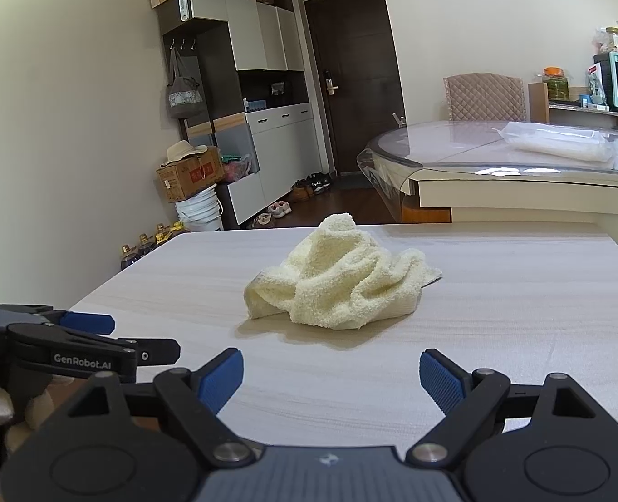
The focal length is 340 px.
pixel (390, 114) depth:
3.13 m
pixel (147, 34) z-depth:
1.85 m
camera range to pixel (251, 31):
2.36 m
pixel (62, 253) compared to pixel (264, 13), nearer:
pixel (62, 253)
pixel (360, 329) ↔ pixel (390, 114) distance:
3.28 m
